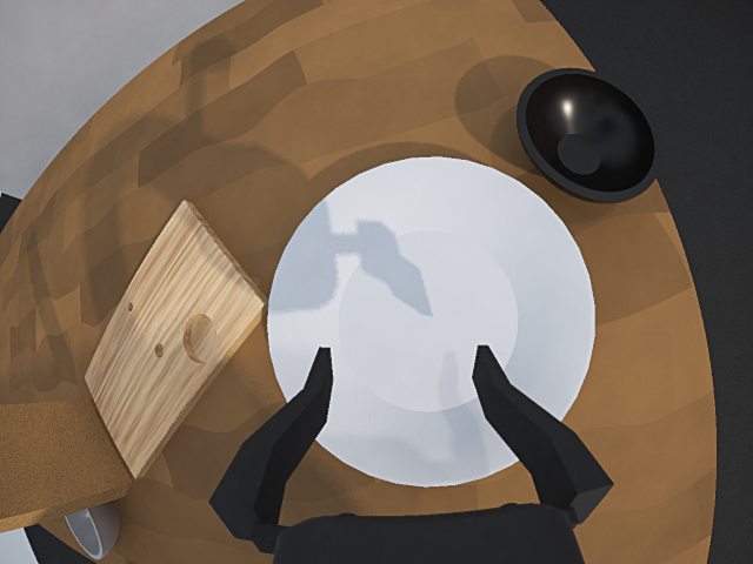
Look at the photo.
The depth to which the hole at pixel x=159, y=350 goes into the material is 6 mm.
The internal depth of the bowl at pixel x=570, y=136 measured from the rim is 30 mm.
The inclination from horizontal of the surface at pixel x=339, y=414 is 23 degrees.
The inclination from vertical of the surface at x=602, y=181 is 51 degrees.
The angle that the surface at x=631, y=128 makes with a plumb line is 33 degrees.
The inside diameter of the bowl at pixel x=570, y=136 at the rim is 75 mm.
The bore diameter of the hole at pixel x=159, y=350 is 12 mm.
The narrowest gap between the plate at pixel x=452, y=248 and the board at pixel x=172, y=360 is 13 mm.
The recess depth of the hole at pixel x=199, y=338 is 8 mm.
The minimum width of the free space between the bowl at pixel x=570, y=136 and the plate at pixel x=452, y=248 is 9 mm.
